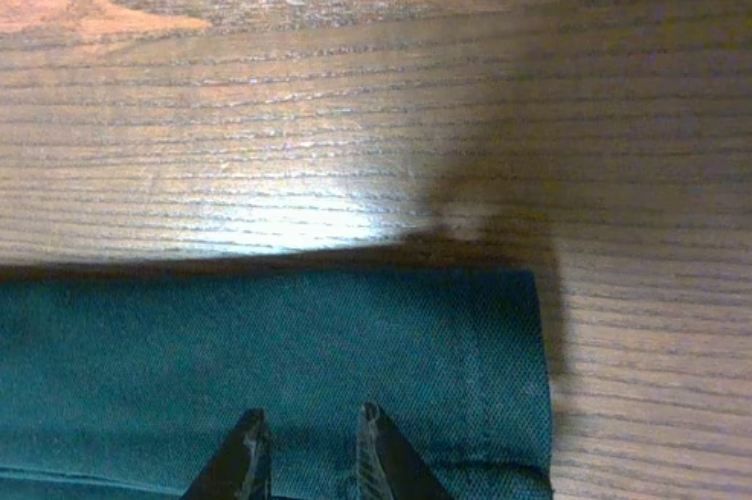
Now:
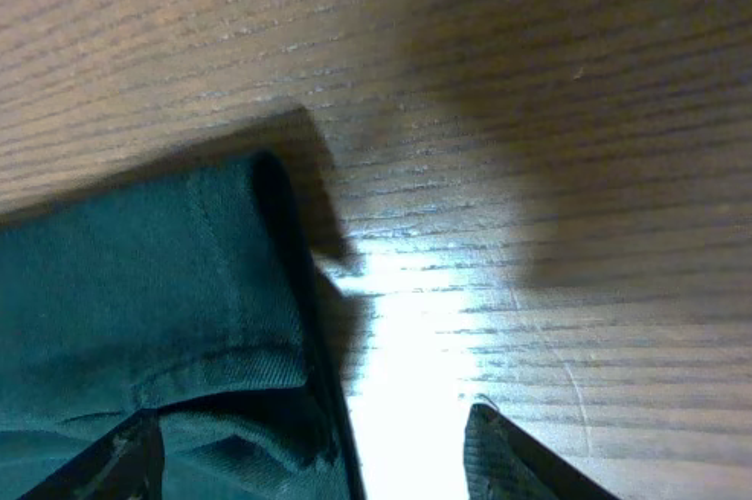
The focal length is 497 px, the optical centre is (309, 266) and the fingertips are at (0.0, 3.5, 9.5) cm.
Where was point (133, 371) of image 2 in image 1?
[339, 462]
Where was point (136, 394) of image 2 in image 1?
[344, 487]
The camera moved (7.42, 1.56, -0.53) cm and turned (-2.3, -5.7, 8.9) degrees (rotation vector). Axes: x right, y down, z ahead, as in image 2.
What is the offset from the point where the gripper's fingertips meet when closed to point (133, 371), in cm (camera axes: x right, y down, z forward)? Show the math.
Same point in image 1: (339, 462)
Lens distortion: small
Corrected for the turn = (339, 462) rotated by (2.3, 5.7, -8.9) degrees = (417, 431)
Disparity in x = 417 − 133 = 284 px
Pixels from centre = 417 − 309 = 108 px
Depth = (focal length × move right − pixels from centre × move ahead) ÷ disparity = (497 × 7.42 − 108 × (-0.53)) ÷ 284 = (3687.74 − (-57.24)) ÷ 284 = 3744.98 ÷ 284 = 13.2 cm
Right of the camera = (x − centre x) × depth ÷ focal length = (133 − 309) × 13.2 ÷ 497 = -4.7 cm
Down from the camera = (y − centre y) × depth ÷ focal length = (371 − 266) × 13.2 ÷ 497 = 2.8 cm
Offset = (right, down, depth) − fingertips = (-4.7, 2.8, 13.2) − (0.0, 3.5, 9.5) = (-4.7, -0.7, 3.7) cm
Between the fingers? no
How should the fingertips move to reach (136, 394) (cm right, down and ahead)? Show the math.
Same point in image 1: (344, 487)
Lens distortion: small
Corrected for the turn = (344, 487) rotated by (2.3, 5.7, -8.9) degrees = (425, 455)
Disparity in x = 425 − 136 = 289 px
Pixels from centre = 425 − 309 = 116 px
Depth = (focal length × move right − pixels from centre × move ahead) ÷ disparity = (497 × 7.42 − 116 × (-0.53)) ÷ 289 = (3687.74 − (-61.48)) ÷ 289 = 3749.22 ÷ 289 = 13.0 cm
Right of the camera = (x − centre x) × depth ÷ focal length = (136 − 309) × 13.0 ÷ 497 = -4.5 cm
Down from the camera = (y − centre y) × depth ÷ focal length = (394 − 266) × 13.0 ÷ 497 = 3.3 cm
Offset = (right, down, depth) − fingertips = (-4.5, 3.3, 13.0) − (0.0, 3.5, 9.5) = (-4.5, -0.2, 3.5) cm
Between the fingers? no
